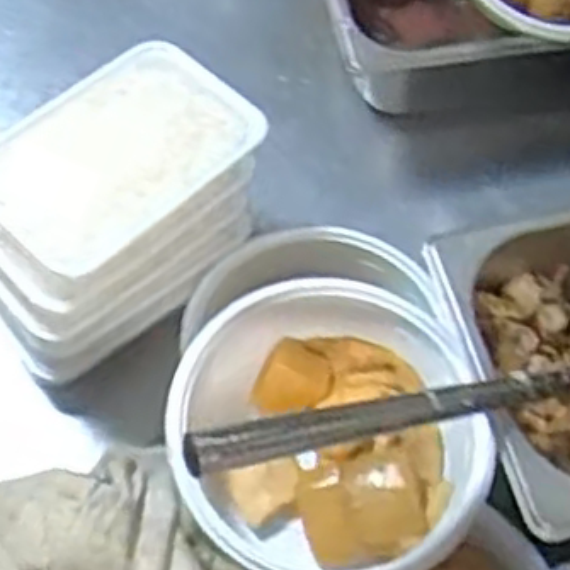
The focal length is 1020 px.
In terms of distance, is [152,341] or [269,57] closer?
[152,341]

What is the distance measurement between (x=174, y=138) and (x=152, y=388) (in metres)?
0.171

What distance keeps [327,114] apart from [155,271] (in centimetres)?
25.0

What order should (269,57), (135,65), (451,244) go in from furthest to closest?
(269,57), (135,65), (451,244)

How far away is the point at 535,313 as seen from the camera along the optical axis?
0.604 metres

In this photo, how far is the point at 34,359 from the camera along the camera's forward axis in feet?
2.150

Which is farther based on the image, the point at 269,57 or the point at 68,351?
the point at 269,57

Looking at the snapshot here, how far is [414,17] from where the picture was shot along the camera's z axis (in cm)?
84.6

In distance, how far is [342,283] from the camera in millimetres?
604

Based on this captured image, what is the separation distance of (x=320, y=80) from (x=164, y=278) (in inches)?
9.63

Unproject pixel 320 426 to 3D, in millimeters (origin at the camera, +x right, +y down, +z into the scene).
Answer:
(16, 62, 461)

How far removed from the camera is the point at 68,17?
85.1 centimetres

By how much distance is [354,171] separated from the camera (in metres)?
0.753

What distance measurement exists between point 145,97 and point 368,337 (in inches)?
8.12

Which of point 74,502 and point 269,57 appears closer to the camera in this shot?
point 74,502

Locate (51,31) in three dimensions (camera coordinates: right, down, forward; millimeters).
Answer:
(-199, -216, 845)

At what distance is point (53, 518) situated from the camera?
617 millimetres

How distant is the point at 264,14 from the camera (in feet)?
2.767

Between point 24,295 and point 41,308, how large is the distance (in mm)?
14

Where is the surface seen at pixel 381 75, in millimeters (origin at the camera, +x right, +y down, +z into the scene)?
(71, -154, 737)

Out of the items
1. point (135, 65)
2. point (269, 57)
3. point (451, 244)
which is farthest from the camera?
point (269, 57)

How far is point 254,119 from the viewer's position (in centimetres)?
62.5

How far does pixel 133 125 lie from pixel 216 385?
169 millimetres
